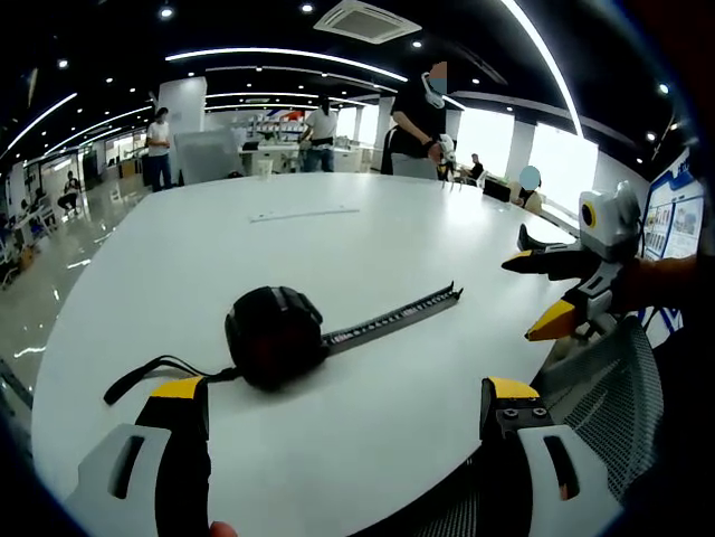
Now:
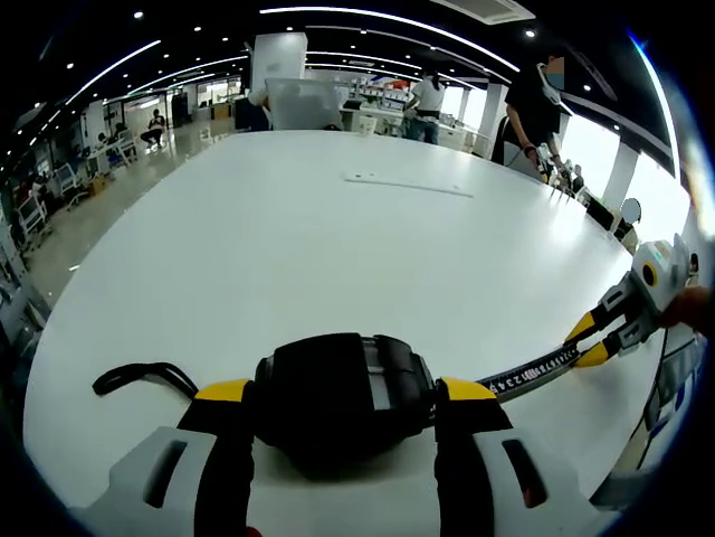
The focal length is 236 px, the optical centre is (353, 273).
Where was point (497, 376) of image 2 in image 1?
[376, 319]
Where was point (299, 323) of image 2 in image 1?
hidden
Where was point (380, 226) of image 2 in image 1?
[282, 249]
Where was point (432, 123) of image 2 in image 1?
[327, 150]
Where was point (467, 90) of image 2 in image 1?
[360, 108]
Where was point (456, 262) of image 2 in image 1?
[341, 260]
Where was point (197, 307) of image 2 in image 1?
[169, 325]
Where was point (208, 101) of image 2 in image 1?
[115, 158]
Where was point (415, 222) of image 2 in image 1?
[308, 240]
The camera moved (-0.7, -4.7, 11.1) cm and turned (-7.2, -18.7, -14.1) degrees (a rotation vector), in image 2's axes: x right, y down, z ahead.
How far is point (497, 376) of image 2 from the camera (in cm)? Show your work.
Same point in image 1: (376, 319)
Lens distortion: too large to triangulate
Depth ≈ 15.6 cm
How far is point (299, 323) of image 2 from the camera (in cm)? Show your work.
Same point in image 1: hidden, so can't triangulate
Depth ≈ 19.0 cm
